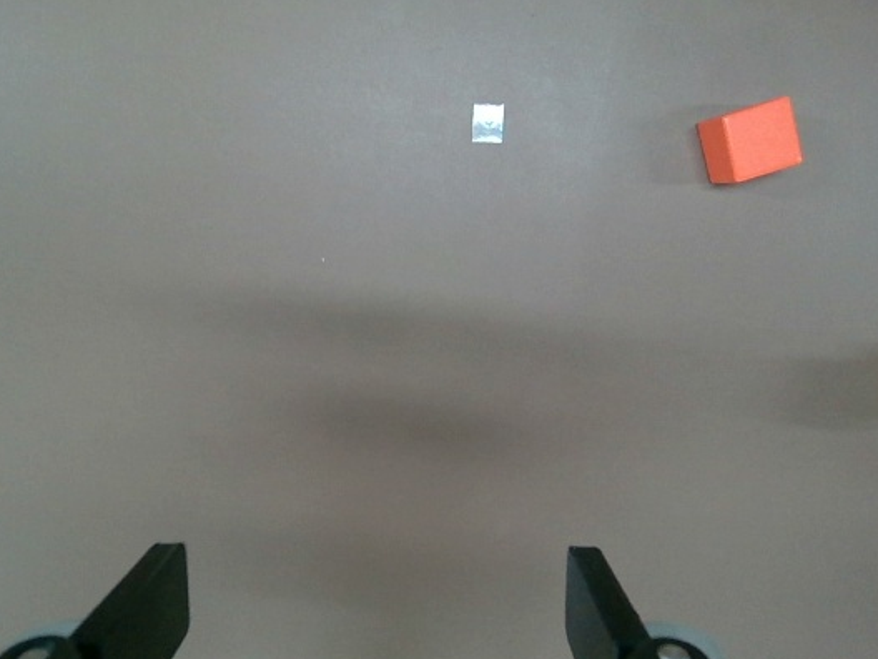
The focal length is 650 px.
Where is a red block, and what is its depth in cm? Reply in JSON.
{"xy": [752, 142], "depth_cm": 45.6}
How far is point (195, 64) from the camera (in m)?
0.51
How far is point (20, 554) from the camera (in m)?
0.61
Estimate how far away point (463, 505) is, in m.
0.58
